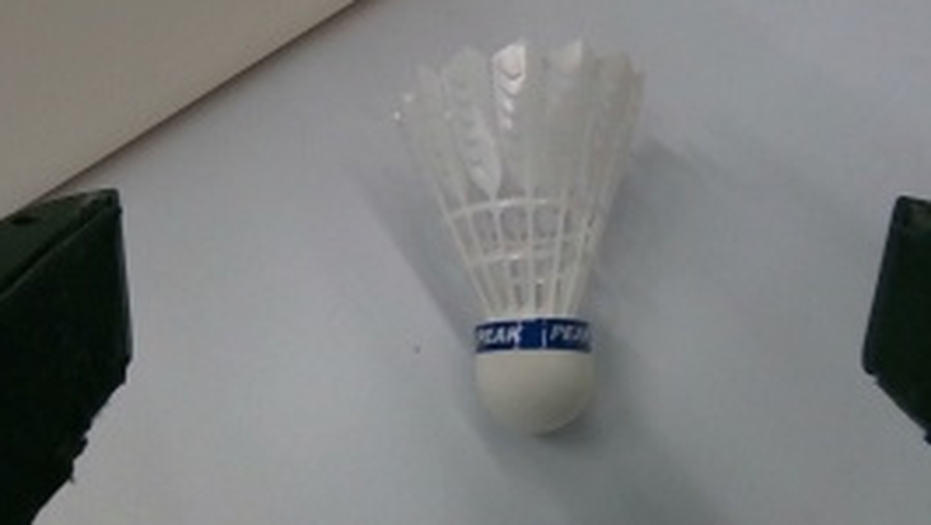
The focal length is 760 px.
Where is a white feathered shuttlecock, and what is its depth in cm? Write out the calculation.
Pixel: (526, 246)
Edges: (474, 371), (528, 42)
Span in pixels = sqrt((528 - 474)^2 + (371 - 42)^2) = 333 px
Physical span: about 7.4 cm
Distance = focal length * physical span / span in pixels = 760 * 7.4 / 333 = 16.9 cm
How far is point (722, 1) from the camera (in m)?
0.231
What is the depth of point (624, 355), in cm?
17.9
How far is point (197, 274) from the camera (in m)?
0.220
